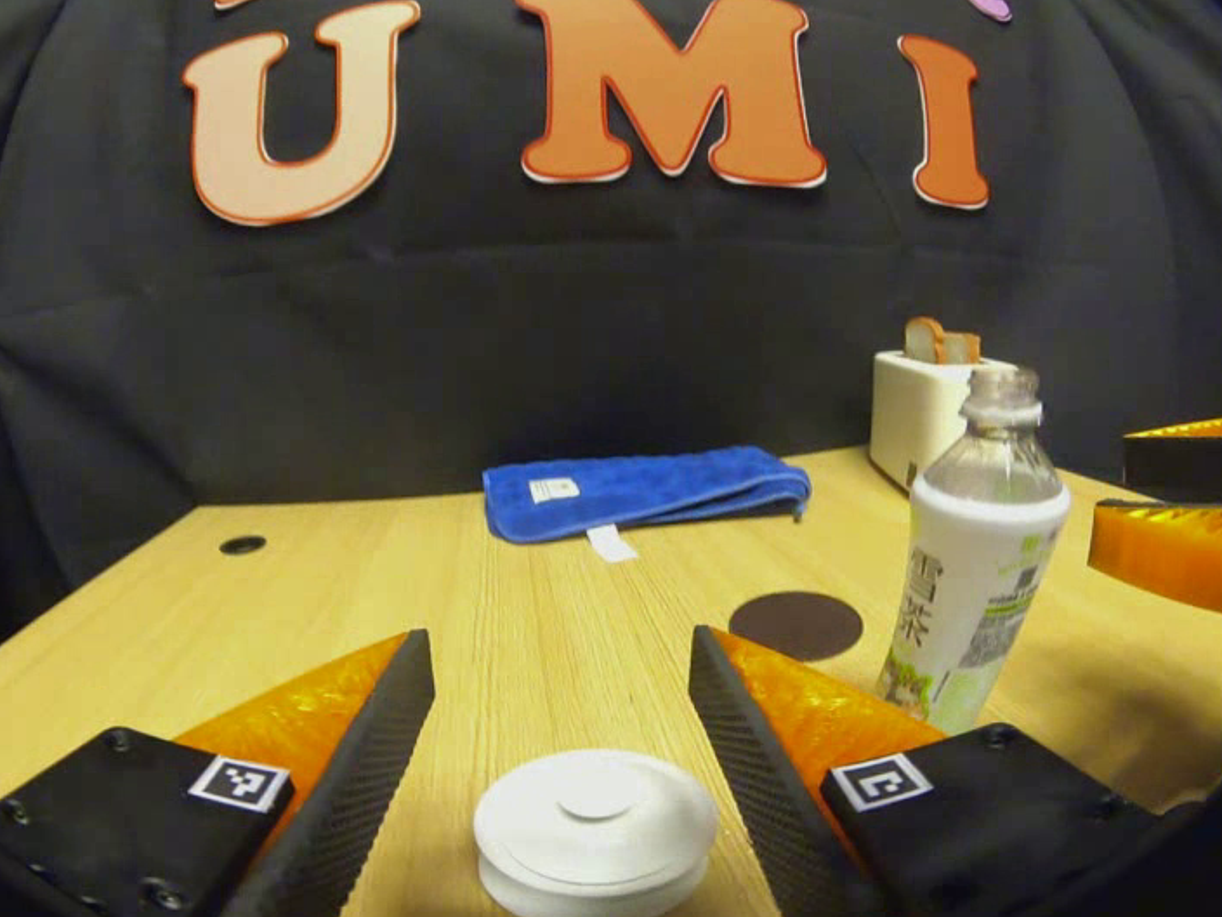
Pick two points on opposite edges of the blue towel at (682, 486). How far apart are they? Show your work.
Physical size ≈ 36.0 cm
Edge pixels: (486, 507), (803, 474)
Apparent size = √((803 − 486)² + (507 − 474)²) = 319 px
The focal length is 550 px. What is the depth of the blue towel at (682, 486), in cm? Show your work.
Distance from the camera = focal length × physical size ÷ apparent size = 550 × 36.0 ÷ 319 = 62.1 cm
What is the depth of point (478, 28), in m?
0.502
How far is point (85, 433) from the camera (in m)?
0.550
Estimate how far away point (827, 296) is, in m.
0.610
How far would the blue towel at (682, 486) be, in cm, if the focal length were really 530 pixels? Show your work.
Distance from the camera = focal length × physical size ÷ apparent size = 530 × 36.0 ÷ 319 = 59.8 cm
